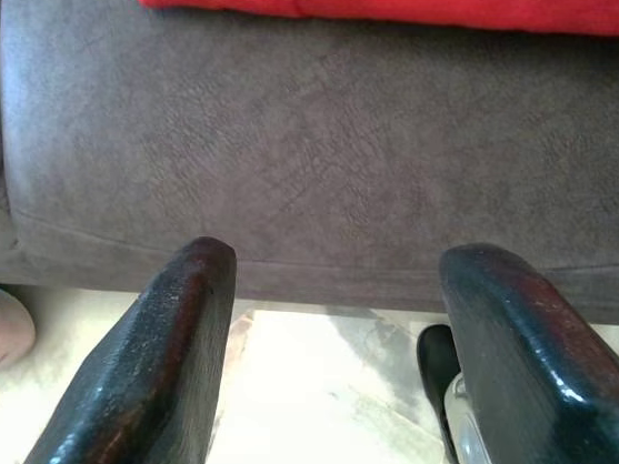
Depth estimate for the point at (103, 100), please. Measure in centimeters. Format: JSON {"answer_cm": 26.7}
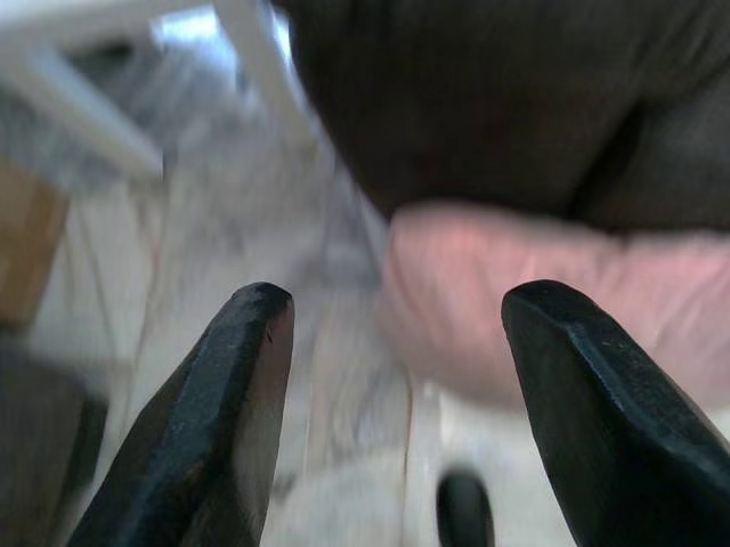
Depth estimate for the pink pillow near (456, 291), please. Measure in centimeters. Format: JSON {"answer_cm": 37.4}
